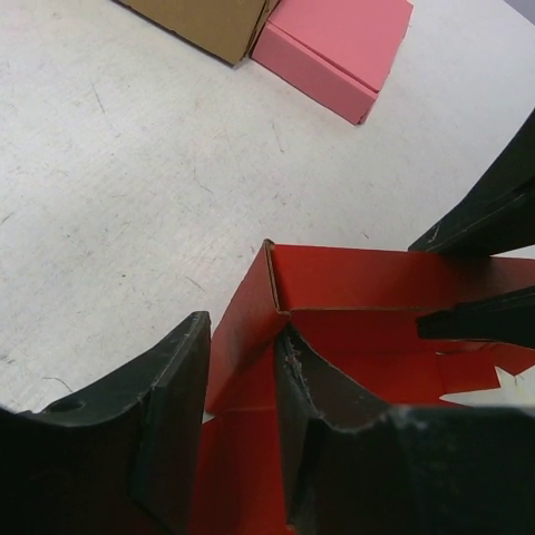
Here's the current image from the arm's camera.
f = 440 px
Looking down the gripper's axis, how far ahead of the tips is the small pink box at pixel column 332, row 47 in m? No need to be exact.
0.20 meters.
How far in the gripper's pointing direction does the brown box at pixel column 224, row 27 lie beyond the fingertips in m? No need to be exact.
0.18 meters.
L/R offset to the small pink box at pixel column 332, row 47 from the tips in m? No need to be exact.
Right: 0.05 meters.
